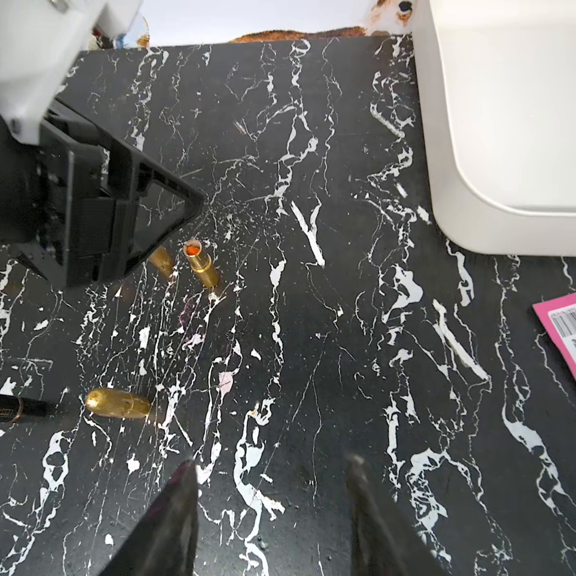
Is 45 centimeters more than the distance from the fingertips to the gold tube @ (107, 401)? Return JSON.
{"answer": true}
